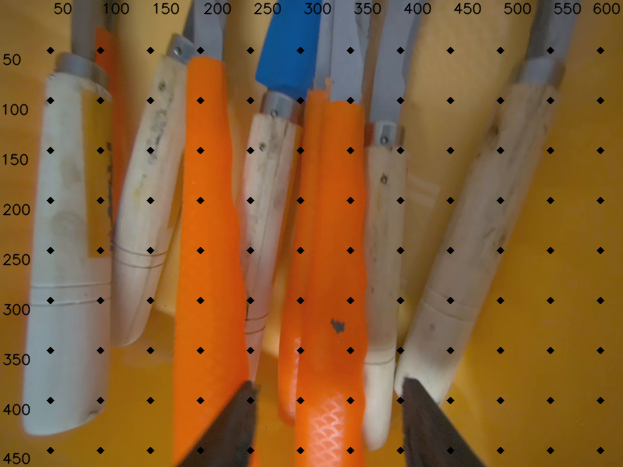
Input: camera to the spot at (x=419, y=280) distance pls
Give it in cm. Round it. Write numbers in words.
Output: thirteen centimetres
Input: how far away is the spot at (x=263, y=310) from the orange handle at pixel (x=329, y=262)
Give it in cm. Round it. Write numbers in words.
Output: five centimetres
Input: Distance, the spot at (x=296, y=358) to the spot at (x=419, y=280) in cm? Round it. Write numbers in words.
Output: seven centimetres
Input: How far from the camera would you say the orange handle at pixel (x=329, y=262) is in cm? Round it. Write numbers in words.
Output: ten centimetres
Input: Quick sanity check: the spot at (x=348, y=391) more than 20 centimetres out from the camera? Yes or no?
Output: no
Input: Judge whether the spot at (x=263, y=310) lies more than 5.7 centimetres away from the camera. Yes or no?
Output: yes
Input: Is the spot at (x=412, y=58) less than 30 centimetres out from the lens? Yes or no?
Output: yes
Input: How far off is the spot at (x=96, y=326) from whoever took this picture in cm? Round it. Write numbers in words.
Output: eleven centimetres
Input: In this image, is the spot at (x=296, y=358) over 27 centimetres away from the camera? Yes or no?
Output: no
